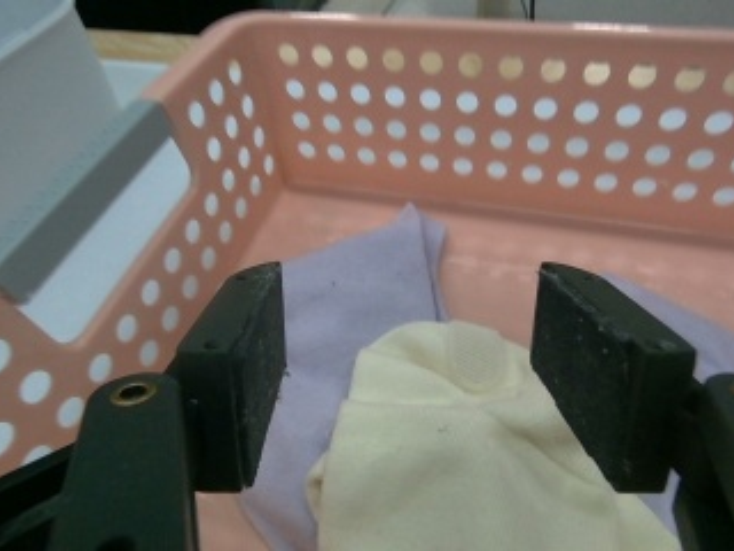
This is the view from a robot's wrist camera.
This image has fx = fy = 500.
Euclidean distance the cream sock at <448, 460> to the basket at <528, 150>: 0.134m
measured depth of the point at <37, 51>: 0.230m
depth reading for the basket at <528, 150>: 0.206m
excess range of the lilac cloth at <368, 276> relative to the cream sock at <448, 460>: 0.062m
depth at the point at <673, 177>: 0.195m
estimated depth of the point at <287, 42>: 0.203m
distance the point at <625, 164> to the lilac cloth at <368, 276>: 0.112m
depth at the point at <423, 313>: 0.185m
